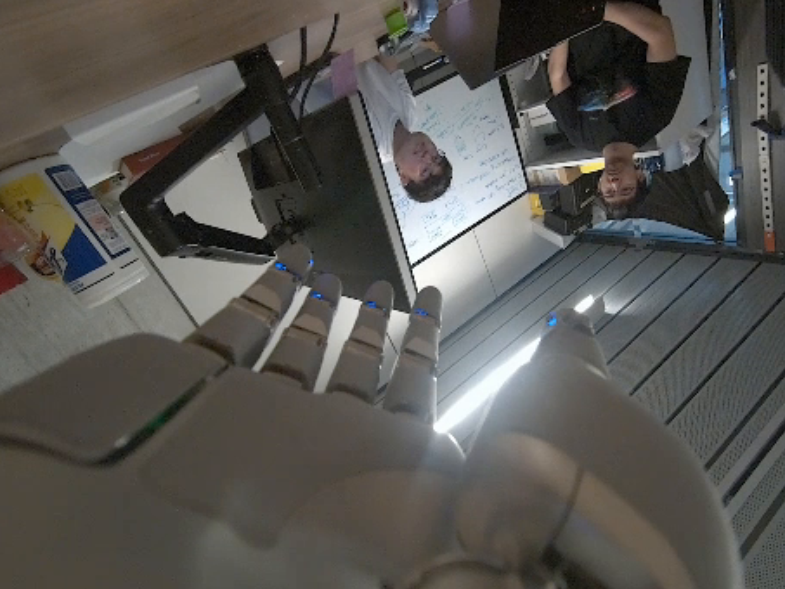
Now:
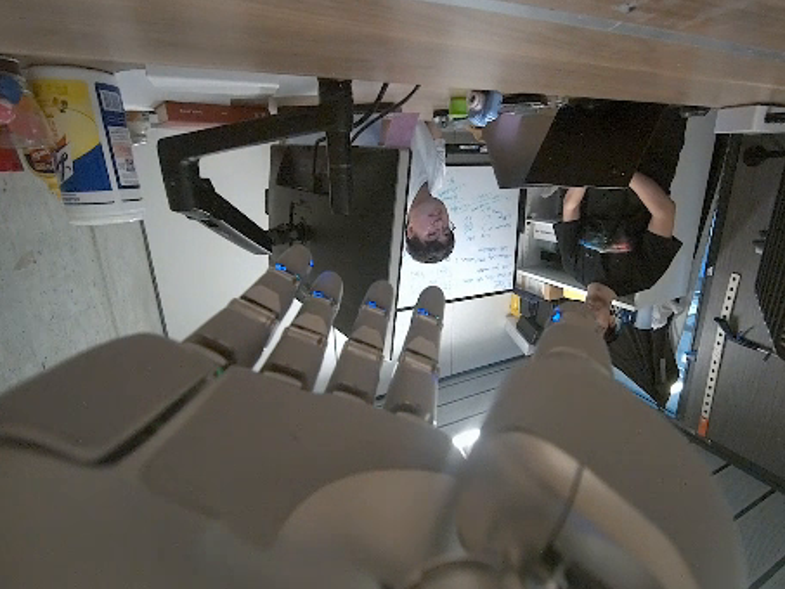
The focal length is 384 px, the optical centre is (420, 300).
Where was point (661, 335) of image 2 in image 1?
[697, 167]
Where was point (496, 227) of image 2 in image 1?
[489, 134]
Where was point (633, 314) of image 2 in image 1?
[660, 158]
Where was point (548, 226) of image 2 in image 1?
[541, 108]
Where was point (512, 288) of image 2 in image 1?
[526, 189]
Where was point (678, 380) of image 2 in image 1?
[729, 206]
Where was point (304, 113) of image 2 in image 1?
[236, 102]
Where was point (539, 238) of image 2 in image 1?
[538, 124]
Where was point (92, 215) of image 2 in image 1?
[102, 293]
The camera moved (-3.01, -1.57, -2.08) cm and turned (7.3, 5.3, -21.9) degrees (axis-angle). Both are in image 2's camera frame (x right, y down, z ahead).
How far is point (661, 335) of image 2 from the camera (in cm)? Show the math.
In image 1: (697, 167)
Lens distortion: small, but non-square pixels can throw off triangulation
Depth ≈ 210.6 cm
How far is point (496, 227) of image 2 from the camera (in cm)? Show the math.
In image 1: (489, 134)
Lens distortion: small, but non-square pixels can throw off triangulation
Depth ≈ 261.9 cm
